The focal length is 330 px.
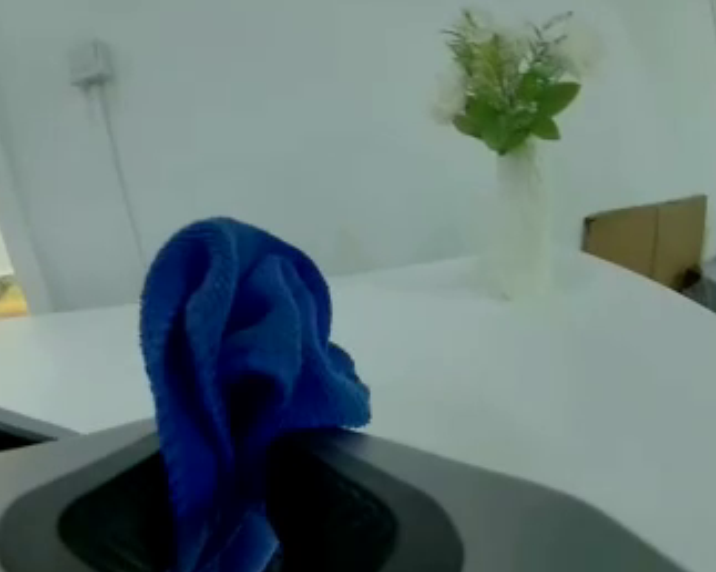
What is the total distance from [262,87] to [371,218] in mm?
336

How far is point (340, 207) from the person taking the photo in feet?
2.20

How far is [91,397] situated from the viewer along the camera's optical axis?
0.28 m

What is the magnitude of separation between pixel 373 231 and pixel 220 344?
0.64 meters

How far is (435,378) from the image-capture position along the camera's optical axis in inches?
12.49

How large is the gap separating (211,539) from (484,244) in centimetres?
77.2

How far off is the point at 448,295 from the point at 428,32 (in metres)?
0.51

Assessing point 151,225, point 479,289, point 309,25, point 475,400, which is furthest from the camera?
point 151,225

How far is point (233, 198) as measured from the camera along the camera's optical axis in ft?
2.03

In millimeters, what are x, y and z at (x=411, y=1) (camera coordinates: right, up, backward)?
(146, 540, -551)

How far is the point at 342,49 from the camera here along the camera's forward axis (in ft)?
1.84

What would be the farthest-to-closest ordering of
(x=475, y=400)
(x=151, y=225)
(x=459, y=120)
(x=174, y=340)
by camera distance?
(x=151, y=225), (x=459, y=120), (x=475, y=400), (x=174, y=340)

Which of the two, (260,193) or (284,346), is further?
(260,193)

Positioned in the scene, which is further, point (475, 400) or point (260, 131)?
point (260, 131)

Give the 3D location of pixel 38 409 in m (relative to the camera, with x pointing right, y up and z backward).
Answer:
(-0.341, -0.156, -0.255)

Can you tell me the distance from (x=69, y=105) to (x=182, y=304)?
29.91 inches

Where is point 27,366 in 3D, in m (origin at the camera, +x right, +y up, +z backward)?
(-0.459, -0.137, -0.325)

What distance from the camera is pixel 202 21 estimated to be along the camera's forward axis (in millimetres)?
476

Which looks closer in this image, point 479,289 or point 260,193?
point 479,289

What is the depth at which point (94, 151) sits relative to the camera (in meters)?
0.51

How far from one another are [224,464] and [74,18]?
2.784 ft

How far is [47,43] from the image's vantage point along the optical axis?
38.7 cm

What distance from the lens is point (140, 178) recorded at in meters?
0.56
